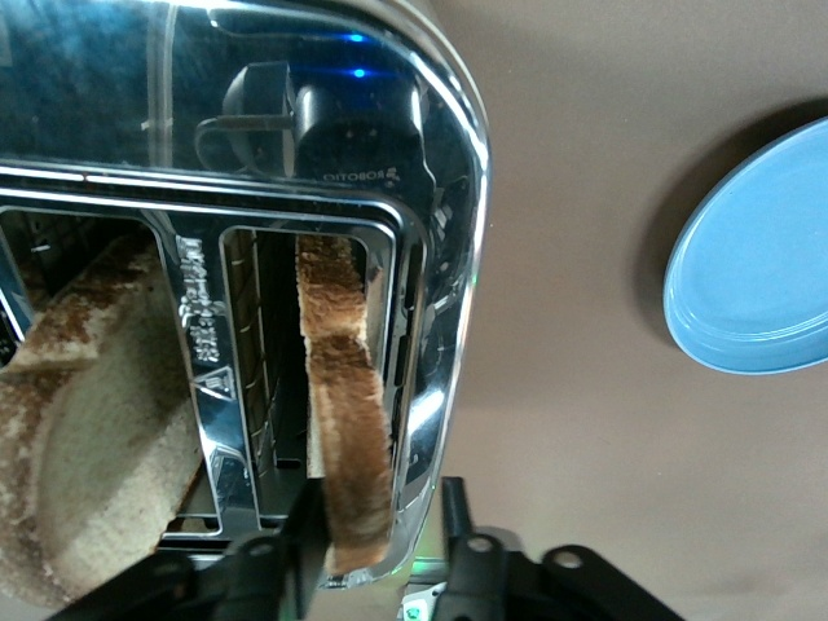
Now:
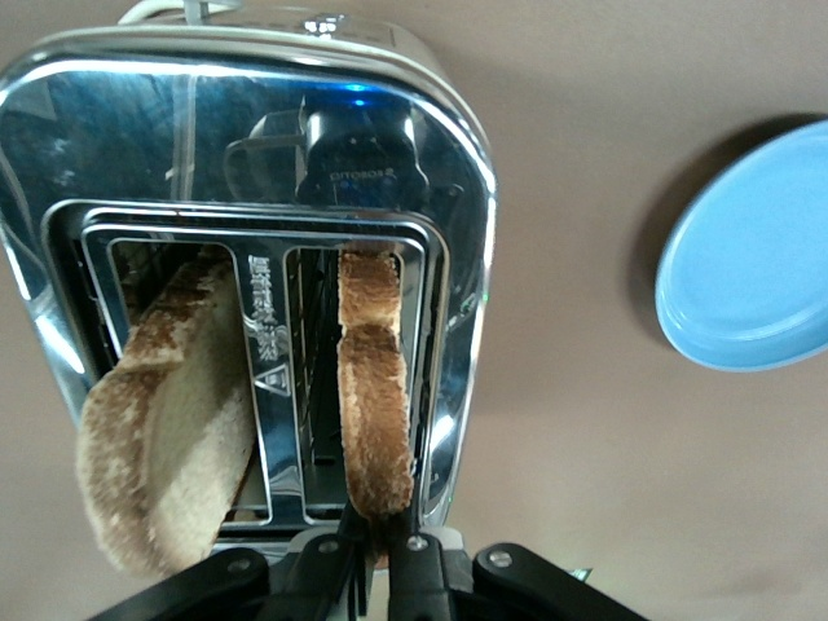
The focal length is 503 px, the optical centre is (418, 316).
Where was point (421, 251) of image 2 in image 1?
[392, 238]
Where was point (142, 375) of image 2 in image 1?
[38, 376]
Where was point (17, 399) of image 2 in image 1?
out of view
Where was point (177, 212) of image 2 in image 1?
[85, 177]
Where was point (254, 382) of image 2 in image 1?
[193, 383]
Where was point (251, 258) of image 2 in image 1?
[179, 238]
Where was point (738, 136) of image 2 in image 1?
[769, 118]
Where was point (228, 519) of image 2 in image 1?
[171, 529]
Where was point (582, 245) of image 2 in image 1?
[588, 232]
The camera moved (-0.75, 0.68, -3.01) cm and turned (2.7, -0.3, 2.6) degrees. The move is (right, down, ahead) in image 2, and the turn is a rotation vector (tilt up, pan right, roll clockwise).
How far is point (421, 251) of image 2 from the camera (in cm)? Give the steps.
Same point in image 1: (392, 238)
Lens distortion: small
Corrected for the turn = (392, 238) rotated by (-2.7, 0.3, -2.6) degrees = (392, 263)
Parallax in x = 392 - 421 = -29 px
Pixels from centre = 392 - 418 = -26 px
Depth = (focal length * move right - pixels from centre * move ahead) / parallax = (503 * (-0.75) - (-26) * (-3.01)) / (-29) = (-377.25 - 78.26) / (-29) = -455.51 / (-29) = 15.7 cm
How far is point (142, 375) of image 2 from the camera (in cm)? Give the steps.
Same point in image 1: (38, 376)
Lens distortion: small
Corrected for the turn = (38, 376) rotated by (-2.7, 0.3, -2.6) degrees = (43, 417)
Parallax in x = 43 - 142 = -99 px
Pixels from centre = 43 - 418 = -375 px
Depth = (focal length * move right - pixels from centre * move ahead) / parallax = (503 * (-0.75) - (-375) * (-3.01)) / (-99) = (-377.25 - 1128.75) / (-99) = -1506 / (-99) = 15.2 cm
